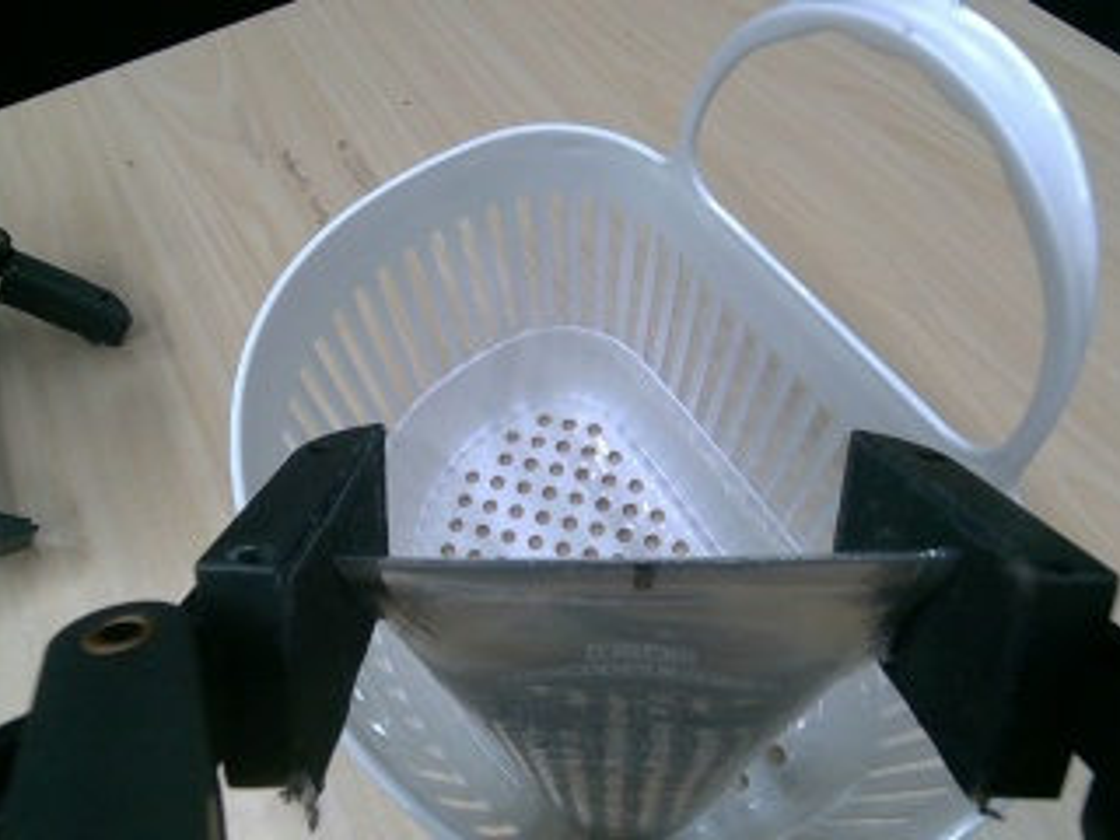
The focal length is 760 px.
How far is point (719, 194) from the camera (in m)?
0.302
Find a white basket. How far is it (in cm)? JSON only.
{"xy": [537, 309], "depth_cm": 22.3}
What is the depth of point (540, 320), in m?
0.228
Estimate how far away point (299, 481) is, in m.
0.085
